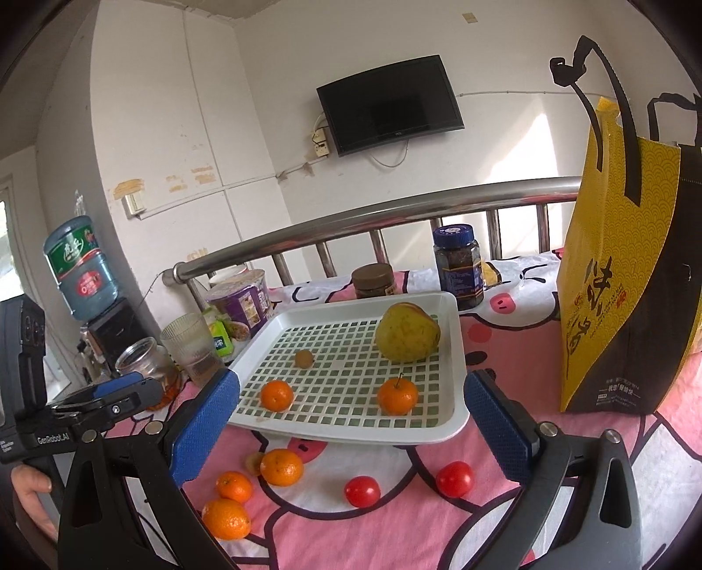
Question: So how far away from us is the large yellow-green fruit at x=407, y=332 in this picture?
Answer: 27.9 centimeters

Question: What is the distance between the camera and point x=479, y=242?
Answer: 149.0 centimeters

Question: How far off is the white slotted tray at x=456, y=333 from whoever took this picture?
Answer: 29.3 centimeters

